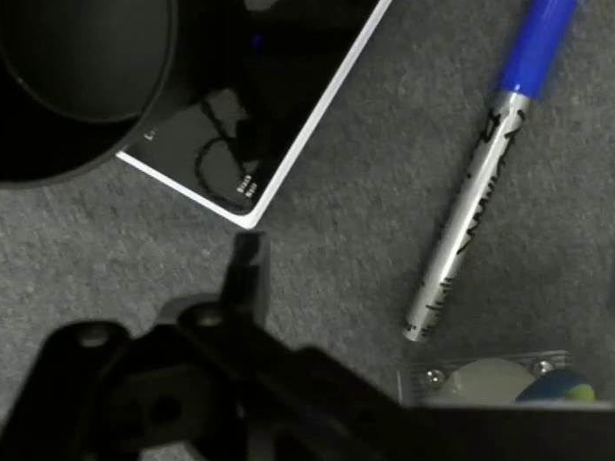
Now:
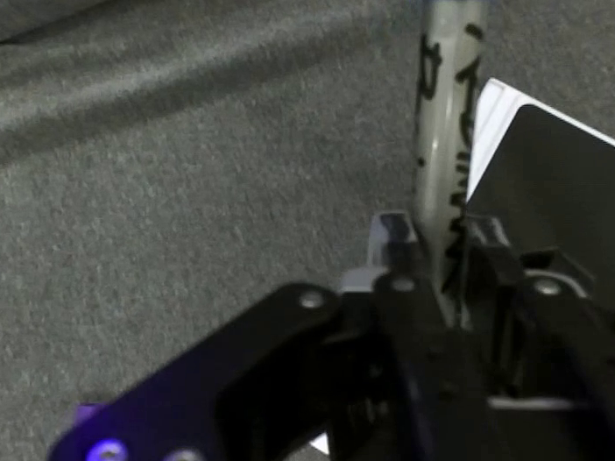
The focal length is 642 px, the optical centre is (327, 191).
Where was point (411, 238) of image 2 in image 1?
on the gripper
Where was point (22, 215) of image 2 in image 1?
out of view
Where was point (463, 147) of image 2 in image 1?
moved
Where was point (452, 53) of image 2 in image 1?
moved
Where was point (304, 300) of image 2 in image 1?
on the gripper
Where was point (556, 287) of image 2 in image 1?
on the gripper
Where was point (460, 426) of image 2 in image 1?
on the gripper
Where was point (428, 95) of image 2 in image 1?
moved
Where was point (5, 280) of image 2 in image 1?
out of view
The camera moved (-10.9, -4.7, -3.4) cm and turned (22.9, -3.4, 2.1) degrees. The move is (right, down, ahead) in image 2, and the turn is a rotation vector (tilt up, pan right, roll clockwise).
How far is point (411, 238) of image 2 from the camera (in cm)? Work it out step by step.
In image 1: it moves with the camera, so can't triangulate
Estimated depth ≈ 15.1 cm
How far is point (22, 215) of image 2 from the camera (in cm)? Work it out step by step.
In image 1: out of view, so can't triangulate
Estimated depth ≈ 32.2 cm
